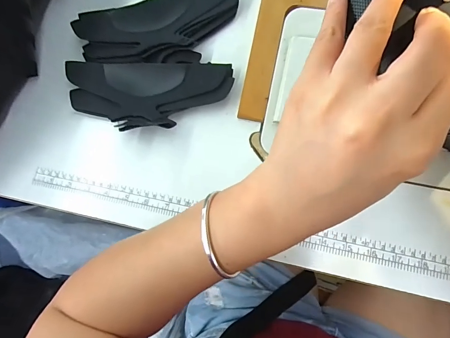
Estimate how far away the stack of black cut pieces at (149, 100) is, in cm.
37.1
